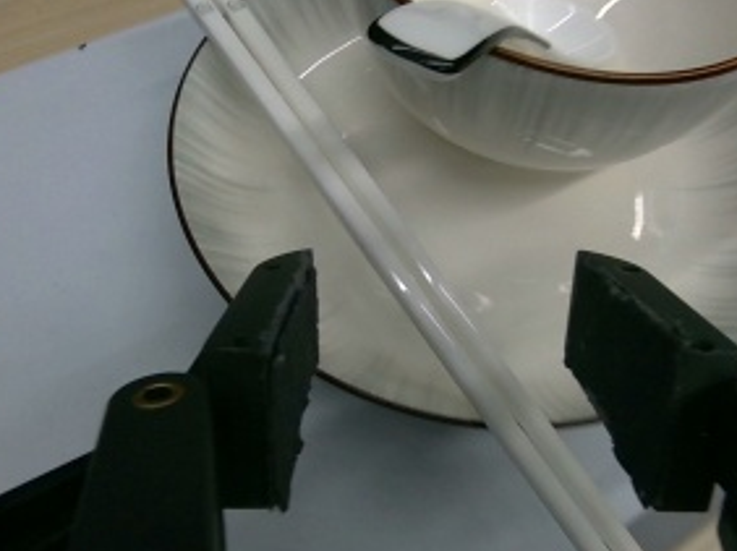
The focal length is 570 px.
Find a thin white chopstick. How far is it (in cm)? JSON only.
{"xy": [482, 372], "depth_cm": 12.1}
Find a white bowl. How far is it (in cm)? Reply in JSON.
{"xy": [662, 16], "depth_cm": 16.2}
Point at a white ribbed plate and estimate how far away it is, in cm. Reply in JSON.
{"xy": [701, 210], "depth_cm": 17.1}
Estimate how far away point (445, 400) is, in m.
0.130
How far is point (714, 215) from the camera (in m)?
0.169
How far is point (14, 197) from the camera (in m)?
0.186
